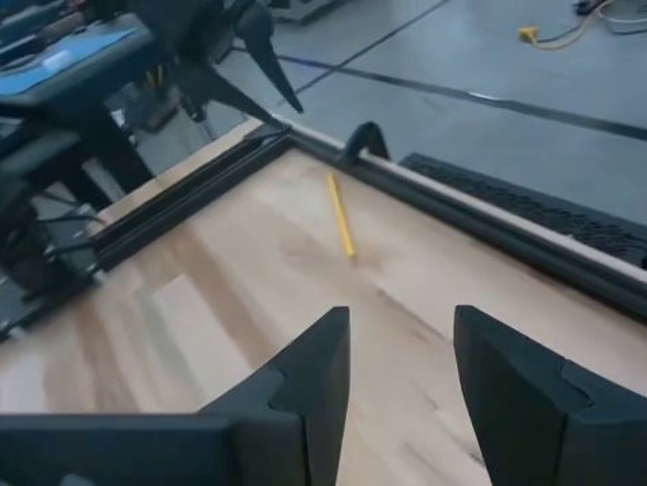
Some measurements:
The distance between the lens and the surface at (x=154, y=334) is 46.6 centimetres.
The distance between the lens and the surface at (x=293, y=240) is 49.9 centimetres.
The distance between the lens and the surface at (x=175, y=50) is 33.5 centimetres.
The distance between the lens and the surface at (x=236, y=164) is 64.8 centimetres.
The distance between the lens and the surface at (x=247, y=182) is 63.1 centimetres.
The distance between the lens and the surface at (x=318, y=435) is 6.8 centimetres.
